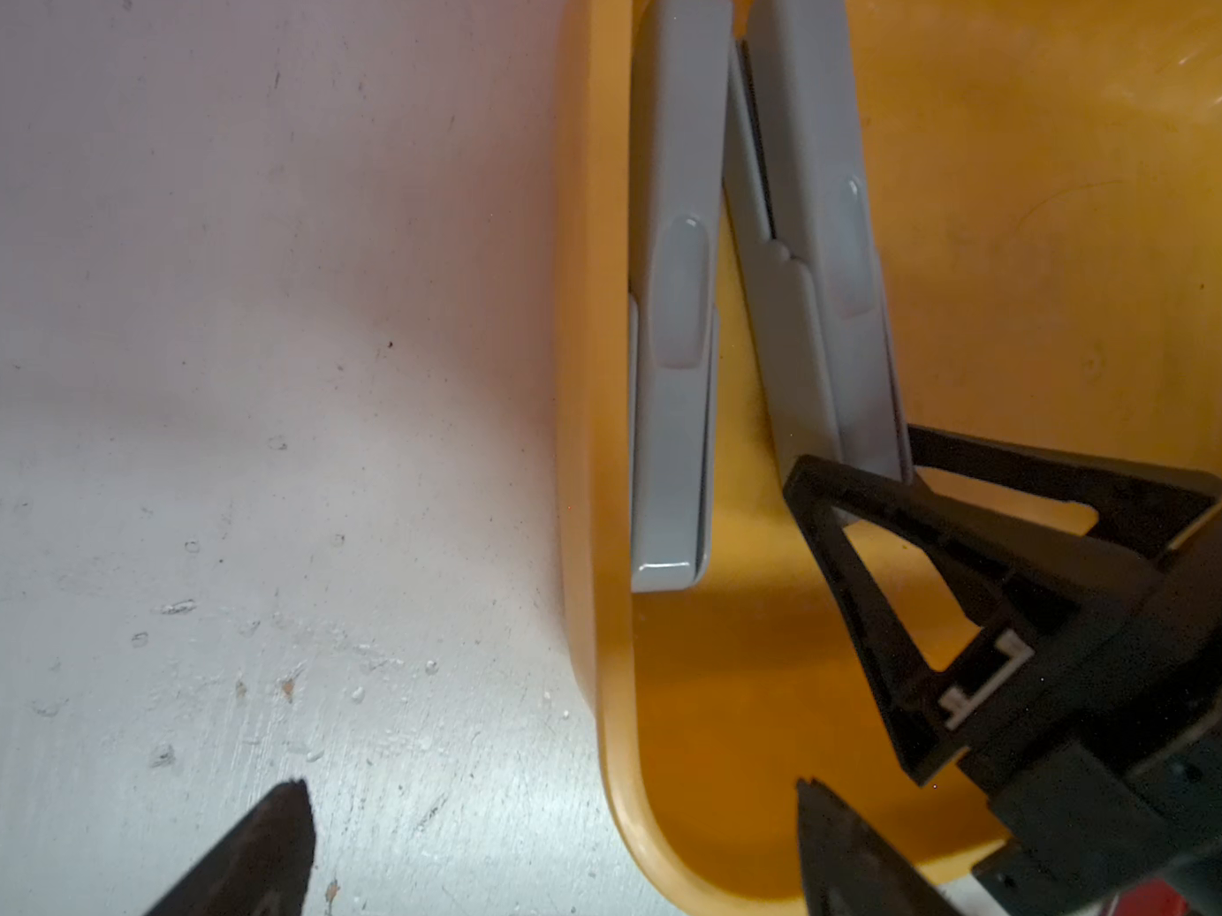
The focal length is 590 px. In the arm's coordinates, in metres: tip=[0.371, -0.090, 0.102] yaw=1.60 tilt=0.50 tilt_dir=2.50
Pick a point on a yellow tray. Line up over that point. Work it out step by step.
Yellow tray: pixel (1117, 126)
Going straight down, the gripper lands at: (450, 638)
Offset right in the image ≈ 0.262 m
Offset up in the image ≈ 0.168 m
Image right, in the arm's axes = (cos(yaw), sin(yaw)) = (cos(1.60), sin(1.60)) = (-0.029, 1.000)
Image up, in the arm's axes = (-sin(yaw), cos(yaw)) = (-1.000, -0.029)
Move = offset right × image right + offset up × image up = 0.262 × (-0.029, 1.000) + 0.168 × (-1.000, -0.029) = (-0.176, 0.257) m
New position = tip + move = (0.371, -0.090) + (-0.176, 0.257) = (0.195, 0.167) m
Distance to move = √((-0.176)² + 0.257²) = 0.311 m
Lined up already (within 0.02 m)? 0.311 ≥ 0.02, so no
